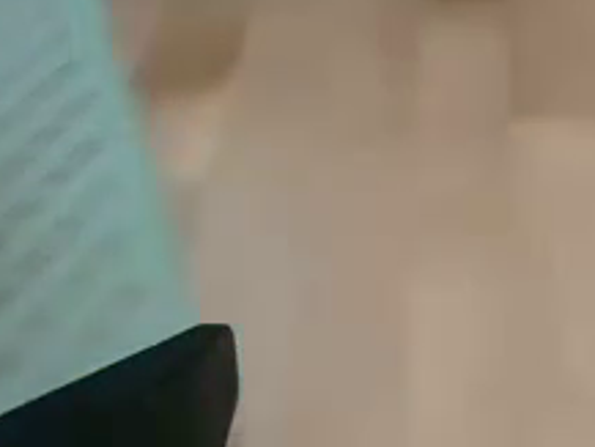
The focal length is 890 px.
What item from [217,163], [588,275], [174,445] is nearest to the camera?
[174,445]

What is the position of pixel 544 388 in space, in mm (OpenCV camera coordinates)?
(96, 64, 336)

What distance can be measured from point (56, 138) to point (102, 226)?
3.4 centimetres

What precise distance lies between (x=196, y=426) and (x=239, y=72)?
1.301ft

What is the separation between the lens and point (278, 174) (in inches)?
16.79

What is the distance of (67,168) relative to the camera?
8.75 inches

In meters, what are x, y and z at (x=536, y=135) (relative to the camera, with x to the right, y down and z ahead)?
(0.122, -0.045, 0.440)

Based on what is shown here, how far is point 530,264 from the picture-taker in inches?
14.99

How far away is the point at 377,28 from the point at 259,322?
217 mm

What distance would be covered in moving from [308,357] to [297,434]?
3.4 centimetres

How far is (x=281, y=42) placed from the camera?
502mm

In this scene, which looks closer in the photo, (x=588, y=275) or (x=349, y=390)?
(x=349, y=390)

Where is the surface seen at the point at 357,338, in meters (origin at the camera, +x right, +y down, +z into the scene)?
(0.025, 0.046, 0.358)

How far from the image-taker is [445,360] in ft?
1.142

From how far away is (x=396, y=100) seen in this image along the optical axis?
464 millimetres

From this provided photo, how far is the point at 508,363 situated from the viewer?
345mm

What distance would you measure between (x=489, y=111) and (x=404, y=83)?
49 millimetres

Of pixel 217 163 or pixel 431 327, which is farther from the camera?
pixel 217 163

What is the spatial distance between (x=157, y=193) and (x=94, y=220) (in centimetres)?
1.6

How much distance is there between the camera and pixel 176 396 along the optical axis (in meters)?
0.095

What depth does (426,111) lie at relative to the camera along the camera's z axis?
0.456 metres

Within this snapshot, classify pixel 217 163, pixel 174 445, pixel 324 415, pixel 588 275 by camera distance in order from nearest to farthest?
1. pixel 174 445
2. pixel 324 415
3. pixel 588 275
4. pixel 217 163

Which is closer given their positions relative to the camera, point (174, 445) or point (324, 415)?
point (174, 445)
